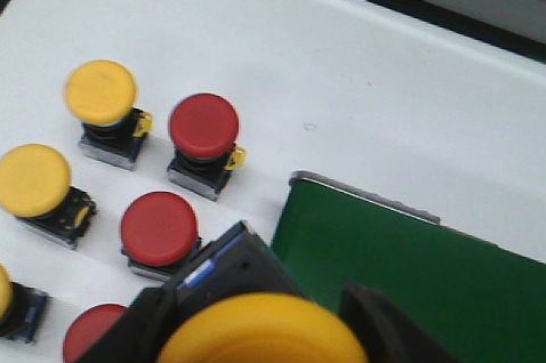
For a two-finger grasp, how wide is the red button located at (x=202, y=123), in m? Answer in JSON. Answer: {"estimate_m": 0.036}
